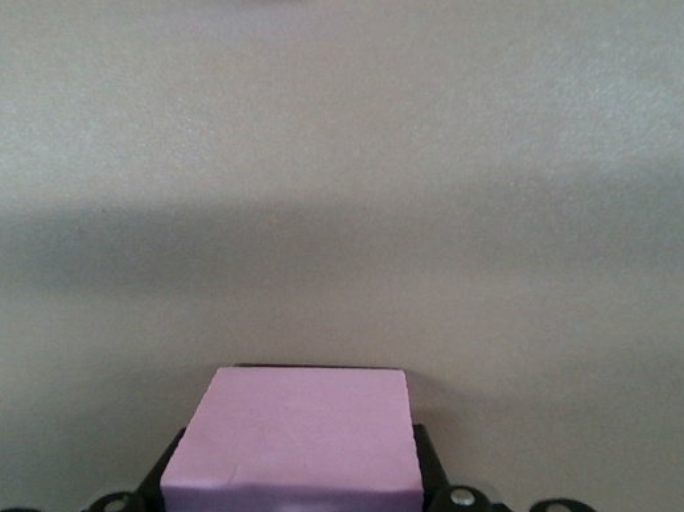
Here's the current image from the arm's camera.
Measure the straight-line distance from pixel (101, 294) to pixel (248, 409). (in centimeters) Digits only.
7.6
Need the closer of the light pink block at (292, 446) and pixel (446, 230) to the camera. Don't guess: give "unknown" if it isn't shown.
light pink block at (292, 446)
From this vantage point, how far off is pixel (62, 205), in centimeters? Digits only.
17.2
